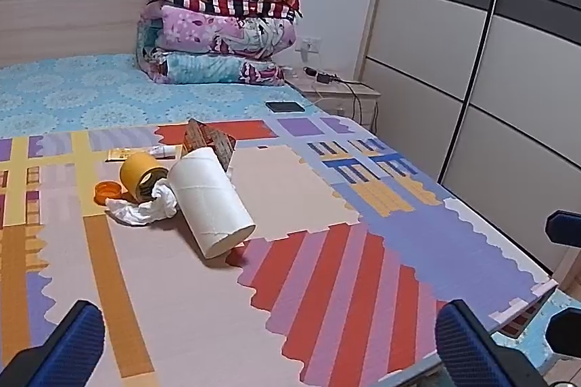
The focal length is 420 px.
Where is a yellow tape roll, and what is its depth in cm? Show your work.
Location: (142, 172)
Endpoints: (127, 190), (155, 159)
Apparent size = √((155 − 127)² + (190 − 159)²) = 42 px
Actual size ≈ 3.8 cm
Depth = focal length × actual size / apparent size = 420 × 3.8 / 42 = 38.0 cm
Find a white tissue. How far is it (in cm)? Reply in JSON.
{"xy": [164, 206], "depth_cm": 35.6}
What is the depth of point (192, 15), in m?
1.40
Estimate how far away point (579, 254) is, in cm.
124.3
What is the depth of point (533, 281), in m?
0.38
